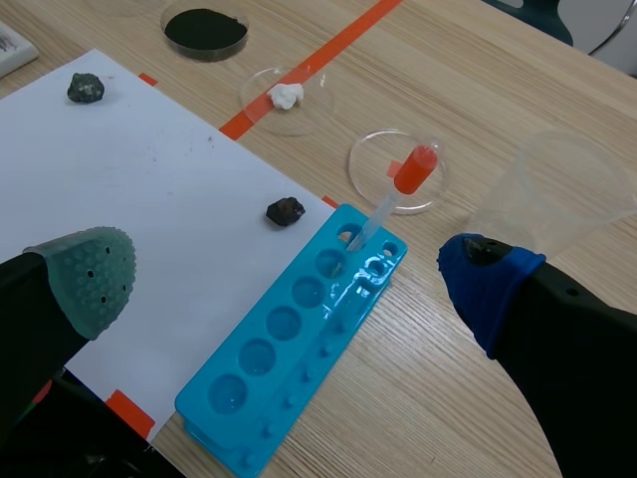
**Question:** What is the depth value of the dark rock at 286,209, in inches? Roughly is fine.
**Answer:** 12

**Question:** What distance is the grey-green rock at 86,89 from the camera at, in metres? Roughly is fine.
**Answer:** 0.33

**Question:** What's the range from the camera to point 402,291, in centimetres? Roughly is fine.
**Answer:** 30

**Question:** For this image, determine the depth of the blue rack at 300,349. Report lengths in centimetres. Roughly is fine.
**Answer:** 20

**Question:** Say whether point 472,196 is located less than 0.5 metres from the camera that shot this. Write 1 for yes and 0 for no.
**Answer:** 1

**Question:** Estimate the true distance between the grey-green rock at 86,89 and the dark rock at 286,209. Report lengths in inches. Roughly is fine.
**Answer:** 8

